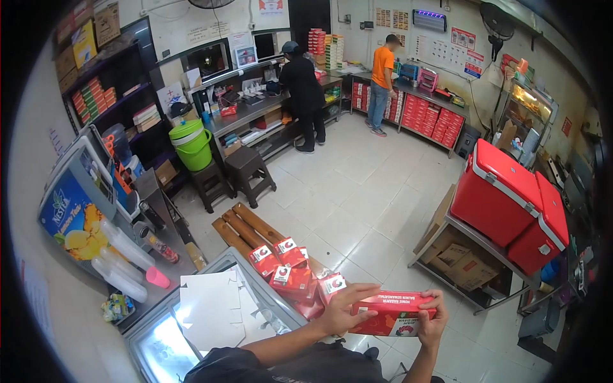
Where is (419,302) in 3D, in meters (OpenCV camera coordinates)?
(0.226, 0.233, 0.303)

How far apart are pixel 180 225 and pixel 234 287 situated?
4.786ft

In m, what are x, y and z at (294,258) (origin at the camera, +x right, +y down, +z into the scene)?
(-0.071, 0.351, 0.951)

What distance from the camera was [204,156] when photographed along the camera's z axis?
1.61 metres

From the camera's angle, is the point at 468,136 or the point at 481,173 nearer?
the point at 481,173

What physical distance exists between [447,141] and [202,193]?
10.576 feet

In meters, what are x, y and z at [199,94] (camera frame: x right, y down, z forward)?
(-1.208, -1.037, 1.742)

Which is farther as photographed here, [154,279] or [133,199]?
[133,199]

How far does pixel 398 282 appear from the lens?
1360 mm

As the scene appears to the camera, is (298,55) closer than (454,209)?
No

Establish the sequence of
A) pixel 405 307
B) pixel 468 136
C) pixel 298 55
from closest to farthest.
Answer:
pixel 405 307
pixel 298 55
pixel 468 136

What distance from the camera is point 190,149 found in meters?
1.46

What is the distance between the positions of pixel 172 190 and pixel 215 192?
66.7 centimetres

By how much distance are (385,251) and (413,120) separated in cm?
202.1

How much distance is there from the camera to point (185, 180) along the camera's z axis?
1988mm

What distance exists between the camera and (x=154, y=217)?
0.84m

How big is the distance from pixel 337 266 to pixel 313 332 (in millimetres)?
1295

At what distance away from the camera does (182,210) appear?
2011 mm

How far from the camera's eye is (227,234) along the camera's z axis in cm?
129.1

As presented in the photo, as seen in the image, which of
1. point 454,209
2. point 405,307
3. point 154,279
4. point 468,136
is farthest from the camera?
point 468,136

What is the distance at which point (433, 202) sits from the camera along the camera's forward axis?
73.92 inches

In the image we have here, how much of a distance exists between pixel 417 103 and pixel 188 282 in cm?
314.8

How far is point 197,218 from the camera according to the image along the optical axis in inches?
75.59
